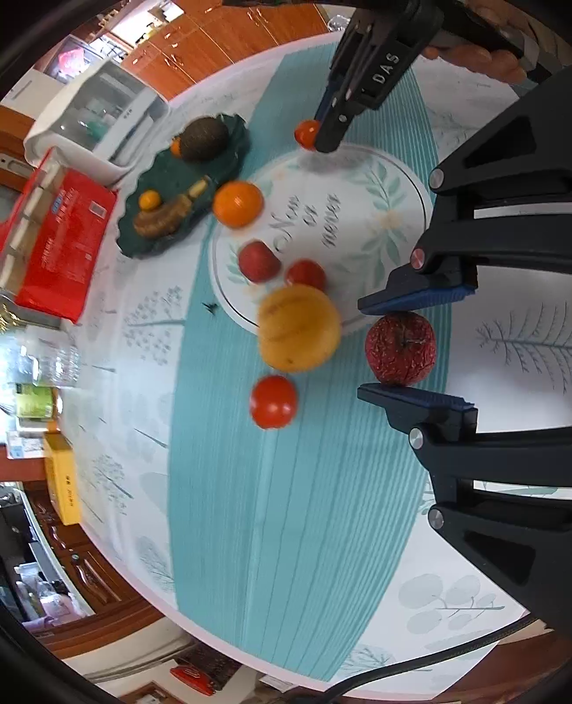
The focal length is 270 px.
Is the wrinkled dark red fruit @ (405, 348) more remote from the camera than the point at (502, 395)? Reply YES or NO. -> NO
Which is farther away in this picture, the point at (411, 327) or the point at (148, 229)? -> The point at (148, 229)
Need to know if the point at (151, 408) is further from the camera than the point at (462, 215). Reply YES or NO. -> YES
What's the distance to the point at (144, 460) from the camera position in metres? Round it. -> 0.26m
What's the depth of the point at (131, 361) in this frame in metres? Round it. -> 0.28m
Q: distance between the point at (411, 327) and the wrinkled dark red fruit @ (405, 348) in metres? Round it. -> 0.01m
